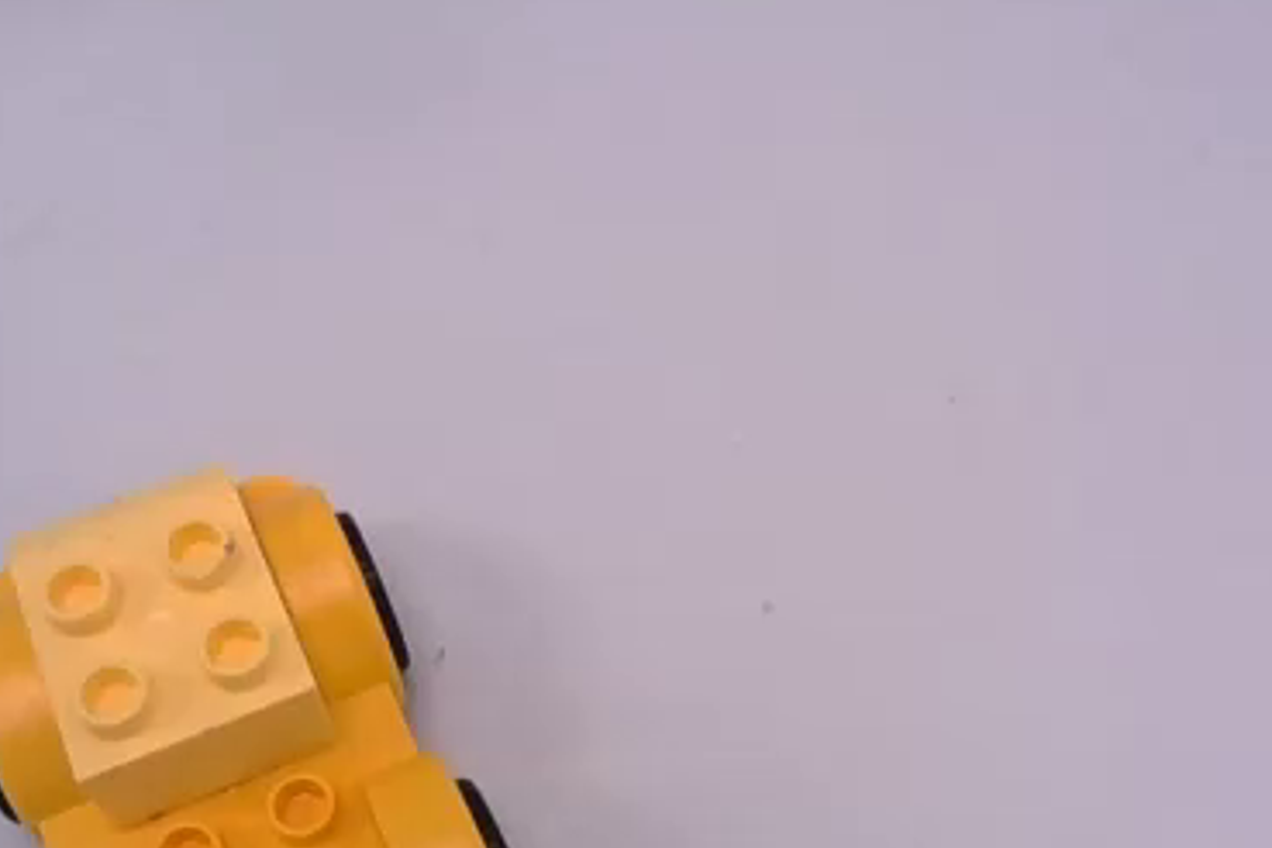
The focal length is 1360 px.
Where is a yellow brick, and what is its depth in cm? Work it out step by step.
Pixel: (170, 653)
Edge pixels: (110, 508), (218, 788)
Size in the image = sqrt((218 - 110)^2 + (788 - 508)^2) = 300 px
True size: about 4.1 cm
Depth = focal length * true size / size in the image = 1360 * 4.1 / 300 = 18.6 cm
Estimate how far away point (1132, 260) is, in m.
0.26
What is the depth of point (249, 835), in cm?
18.0
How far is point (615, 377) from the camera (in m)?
0.24
